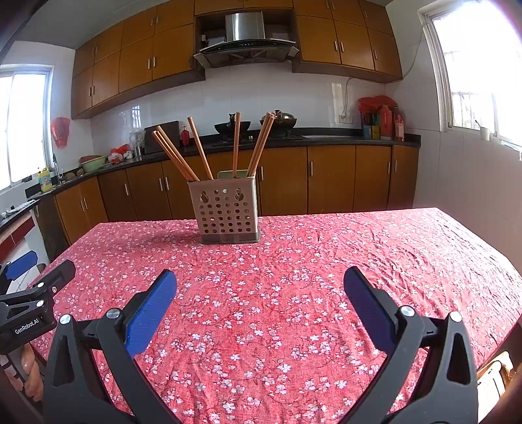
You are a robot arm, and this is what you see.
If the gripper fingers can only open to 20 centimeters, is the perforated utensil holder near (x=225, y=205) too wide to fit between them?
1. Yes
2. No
2
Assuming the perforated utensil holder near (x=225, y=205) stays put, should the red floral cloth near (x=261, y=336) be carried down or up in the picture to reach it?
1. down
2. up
2
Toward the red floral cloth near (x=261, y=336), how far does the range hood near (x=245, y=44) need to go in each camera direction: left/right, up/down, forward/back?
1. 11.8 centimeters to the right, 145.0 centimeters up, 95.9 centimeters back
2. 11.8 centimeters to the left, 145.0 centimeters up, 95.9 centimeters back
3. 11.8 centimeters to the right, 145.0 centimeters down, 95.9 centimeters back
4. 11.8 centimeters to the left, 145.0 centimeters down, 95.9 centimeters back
3
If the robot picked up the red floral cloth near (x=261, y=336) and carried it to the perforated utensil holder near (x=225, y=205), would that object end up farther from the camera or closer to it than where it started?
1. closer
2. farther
2
